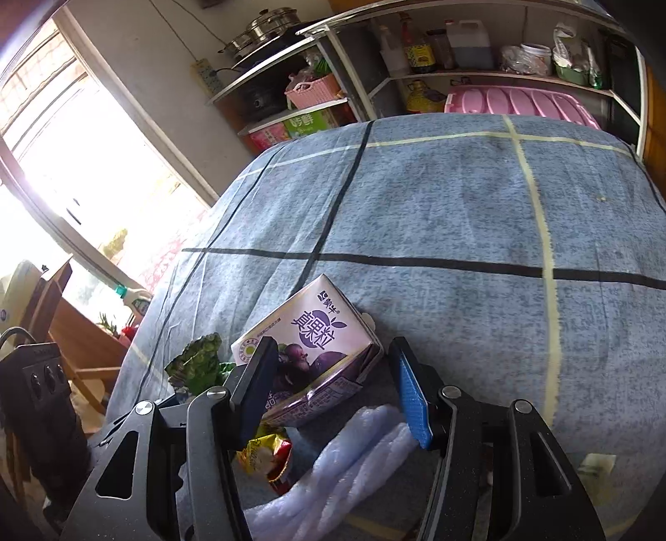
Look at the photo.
Of point x=226, y=164 and point x=416, y=180, nearest the camera position is point x=416, y=180.
The estimated distance from point x=473, y=396 to point x=341, y=74 is 93 centimeters.
The depth of point x=431, y=234 is 16 centimeters.
